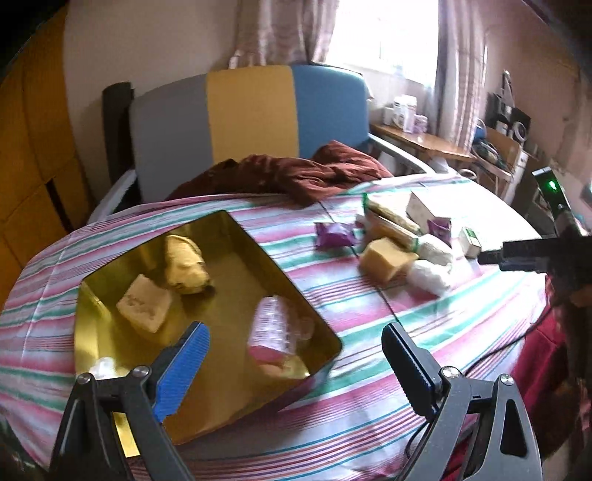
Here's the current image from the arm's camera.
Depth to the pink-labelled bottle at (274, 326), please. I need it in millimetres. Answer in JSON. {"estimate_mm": 212}
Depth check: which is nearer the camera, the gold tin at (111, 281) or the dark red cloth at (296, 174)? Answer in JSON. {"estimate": "gold tin"}
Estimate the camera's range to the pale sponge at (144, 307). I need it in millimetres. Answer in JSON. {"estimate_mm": 234}
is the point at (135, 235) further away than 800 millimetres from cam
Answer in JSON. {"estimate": false}
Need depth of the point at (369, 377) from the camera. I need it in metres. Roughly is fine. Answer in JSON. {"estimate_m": 0.20}
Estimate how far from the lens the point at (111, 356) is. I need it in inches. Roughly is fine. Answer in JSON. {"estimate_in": 8}
